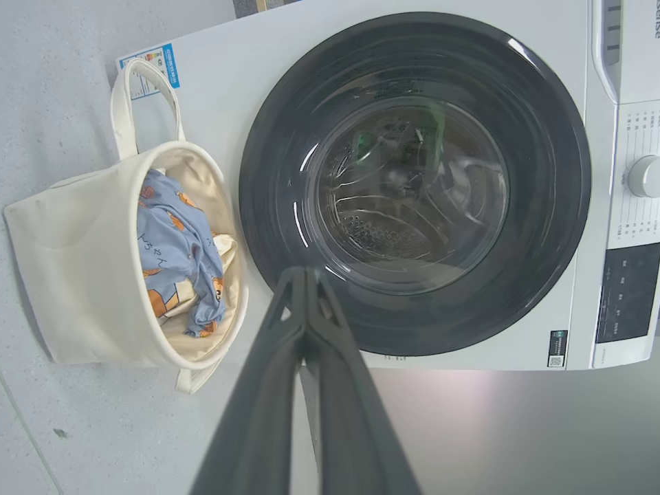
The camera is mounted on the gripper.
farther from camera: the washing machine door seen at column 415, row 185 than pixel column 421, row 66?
yes
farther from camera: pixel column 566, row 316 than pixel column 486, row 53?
yes
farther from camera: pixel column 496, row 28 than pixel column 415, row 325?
no
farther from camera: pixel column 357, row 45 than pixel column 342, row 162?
no
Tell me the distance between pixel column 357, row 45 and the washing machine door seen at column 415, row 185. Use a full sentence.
The straight-line distance between pixel column 357, row 45 and the washing machine door seen at column 415, row 185 is 221 mm.
